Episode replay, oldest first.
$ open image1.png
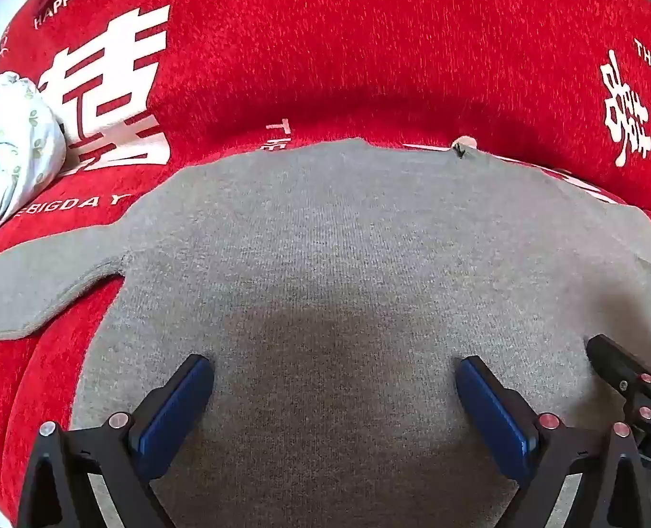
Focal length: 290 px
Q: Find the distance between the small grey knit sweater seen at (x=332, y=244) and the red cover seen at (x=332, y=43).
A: ~26.0 cm
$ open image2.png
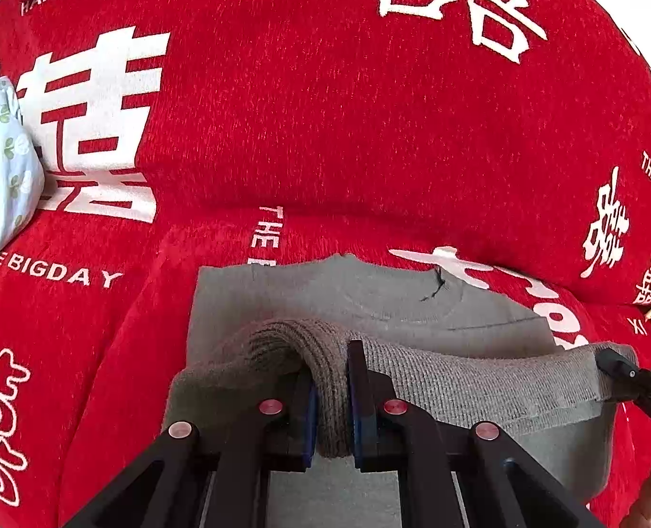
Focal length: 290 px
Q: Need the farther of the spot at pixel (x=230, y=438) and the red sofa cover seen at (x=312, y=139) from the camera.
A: That would be the red sofa cover seen at (x=312, y=139).
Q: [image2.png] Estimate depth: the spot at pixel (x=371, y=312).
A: Roughly 29.2 cm from the viewpoint.
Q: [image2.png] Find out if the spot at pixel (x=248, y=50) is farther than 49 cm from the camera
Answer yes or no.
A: no
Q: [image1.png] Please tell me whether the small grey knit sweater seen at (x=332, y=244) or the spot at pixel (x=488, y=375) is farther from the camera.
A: The more distant is the small grey knit sweater seen at (x=332, y=244).
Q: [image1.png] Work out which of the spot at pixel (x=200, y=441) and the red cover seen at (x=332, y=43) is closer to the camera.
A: The spot at pixel (x=200, y=441), it seems.
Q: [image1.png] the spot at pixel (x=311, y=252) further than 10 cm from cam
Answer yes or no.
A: yes
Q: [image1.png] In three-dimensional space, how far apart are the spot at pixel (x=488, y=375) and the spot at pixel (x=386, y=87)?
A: Straight line: 31.8 cm.
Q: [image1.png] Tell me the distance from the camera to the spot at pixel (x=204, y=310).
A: Looks like 12.7 cm.
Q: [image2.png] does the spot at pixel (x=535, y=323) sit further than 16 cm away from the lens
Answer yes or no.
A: yes
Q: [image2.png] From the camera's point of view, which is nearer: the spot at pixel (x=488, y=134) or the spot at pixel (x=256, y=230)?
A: That would be the spot at pixel (x=488, y=134).
